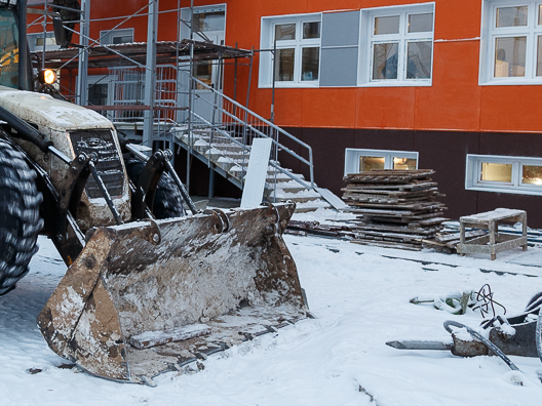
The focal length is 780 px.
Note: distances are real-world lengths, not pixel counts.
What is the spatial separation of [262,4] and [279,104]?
2139 mm

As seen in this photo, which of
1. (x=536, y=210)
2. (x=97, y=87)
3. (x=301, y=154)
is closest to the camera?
(x=536, y=210)

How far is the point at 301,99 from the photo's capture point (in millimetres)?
15607

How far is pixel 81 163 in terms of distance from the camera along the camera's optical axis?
561cm

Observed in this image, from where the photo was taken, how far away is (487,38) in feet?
44.5

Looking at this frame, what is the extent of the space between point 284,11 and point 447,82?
3.78 m

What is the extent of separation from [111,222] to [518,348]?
2.97 m

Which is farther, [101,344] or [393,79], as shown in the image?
[393,79]

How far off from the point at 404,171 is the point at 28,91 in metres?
6.06

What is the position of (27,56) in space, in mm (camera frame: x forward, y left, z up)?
(7157, 2313, 1384)

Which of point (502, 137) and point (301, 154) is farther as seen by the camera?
point (301, 154)

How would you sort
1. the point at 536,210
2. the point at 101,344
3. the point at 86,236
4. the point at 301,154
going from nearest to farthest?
the point at 101,344
the point at 86,236
the point at 536,210
the point at 301,154

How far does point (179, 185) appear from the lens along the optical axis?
22.8 ft

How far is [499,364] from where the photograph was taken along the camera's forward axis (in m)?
5.32

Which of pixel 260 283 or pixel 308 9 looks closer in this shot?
pixel 260 283

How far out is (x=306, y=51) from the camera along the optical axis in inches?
618

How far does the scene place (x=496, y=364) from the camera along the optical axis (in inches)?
210

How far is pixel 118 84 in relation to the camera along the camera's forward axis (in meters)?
17.5

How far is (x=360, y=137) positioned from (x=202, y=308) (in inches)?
368

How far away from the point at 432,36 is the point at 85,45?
20.6 feet

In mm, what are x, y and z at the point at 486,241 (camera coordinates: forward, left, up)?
(11173, -2935, -503)

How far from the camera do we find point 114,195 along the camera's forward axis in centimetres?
599

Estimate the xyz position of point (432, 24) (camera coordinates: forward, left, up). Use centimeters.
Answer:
(1413, -290, 323)
